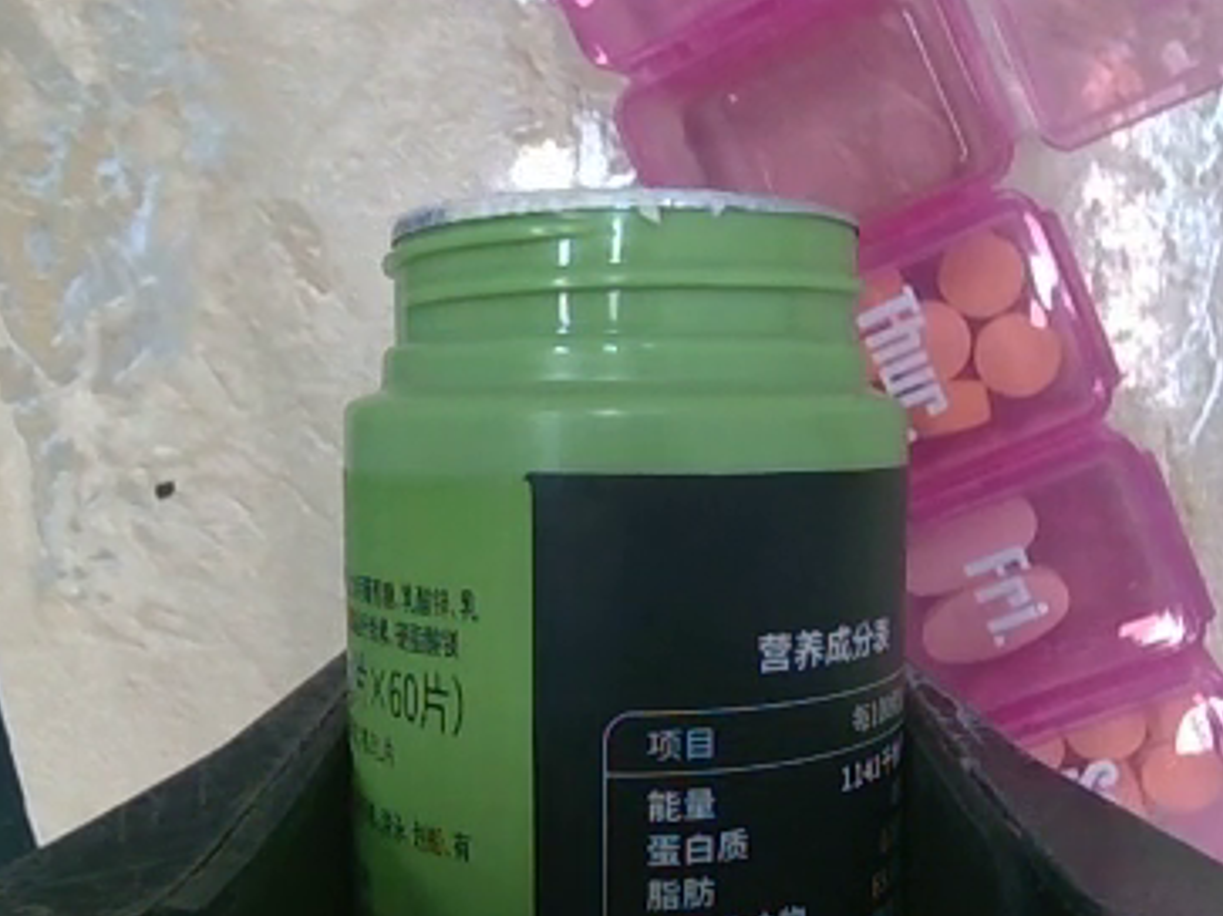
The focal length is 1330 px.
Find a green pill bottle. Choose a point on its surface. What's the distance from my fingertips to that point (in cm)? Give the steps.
Where the fingertips would meet: at (630, 675), depth ≈ 14.9 cm
Green pill bottle: at (628, 459), depth ≈ 9.3 cm
Forward = object depth - fingertip depth = 9.3 - 14.9 = -5.6 cm
Right of the fingertips ≈ 0.0 cm
Down from the fingertips ≈ -2.2 cm
Straight-line distance = √(forward² + right² + down²) = √((-5.6)² + 0.0² + (-2.2)²) = 6.0 cm
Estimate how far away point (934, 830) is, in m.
0.107
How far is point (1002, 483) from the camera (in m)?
0.150
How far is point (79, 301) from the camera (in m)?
0.189
